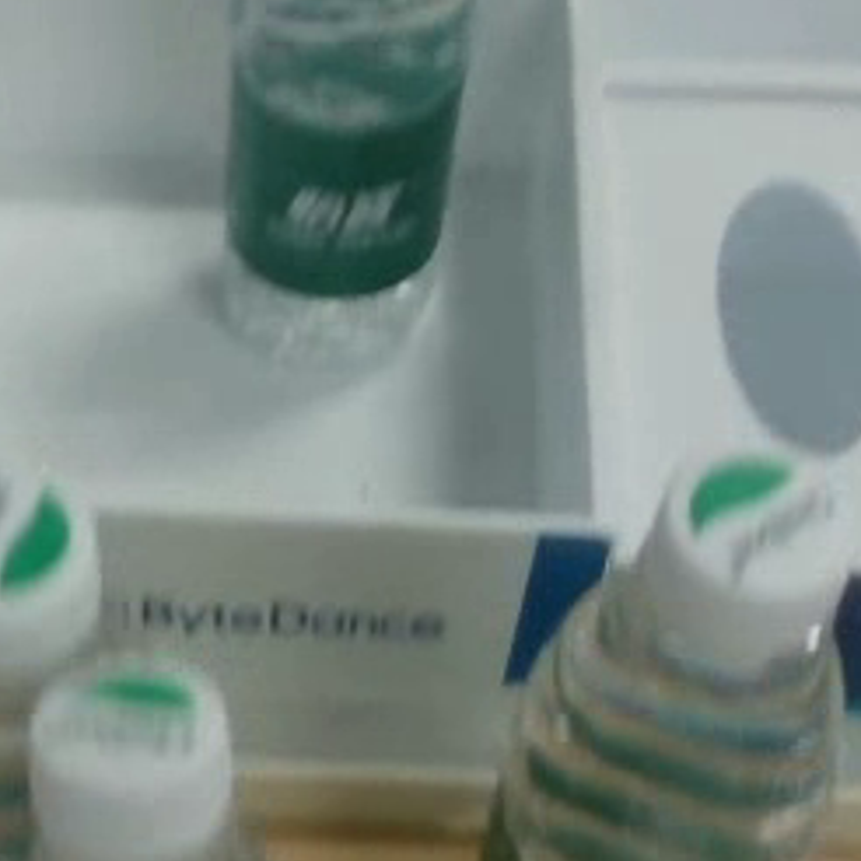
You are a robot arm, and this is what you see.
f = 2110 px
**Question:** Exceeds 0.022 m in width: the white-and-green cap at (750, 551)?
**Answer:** yes

